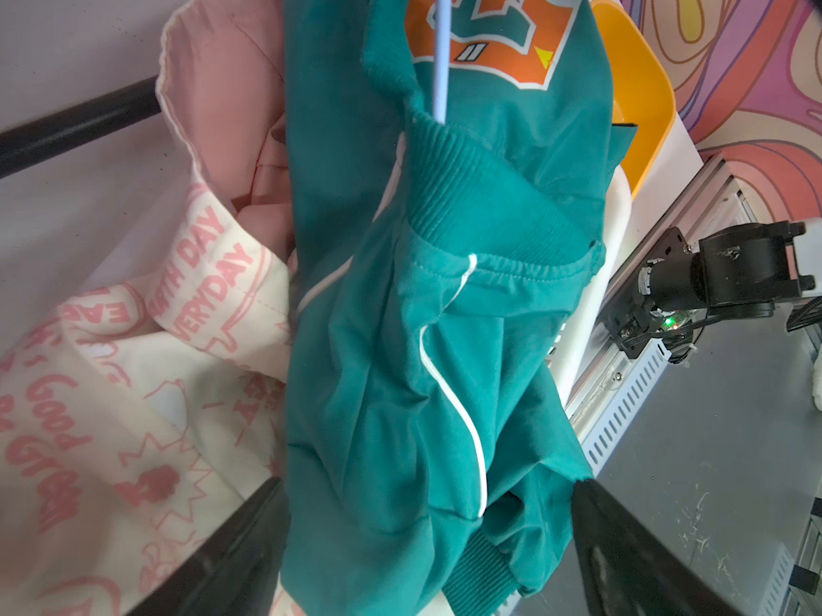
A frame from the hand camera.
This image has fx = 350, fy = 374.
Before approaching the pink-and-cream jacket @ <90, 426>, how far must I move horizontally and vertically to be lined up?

4.4 inches left; 0.1 inches up.

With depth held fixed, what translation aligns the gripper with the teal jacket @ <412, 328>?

0.2 inches left; 1.2 inches up.

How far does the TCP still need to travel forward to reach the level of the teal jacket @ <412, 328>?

1.3 inches.

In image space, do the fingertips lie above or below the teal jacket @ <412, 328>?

Below.

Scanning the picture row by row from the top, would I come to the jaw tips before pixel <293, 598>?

Yes.

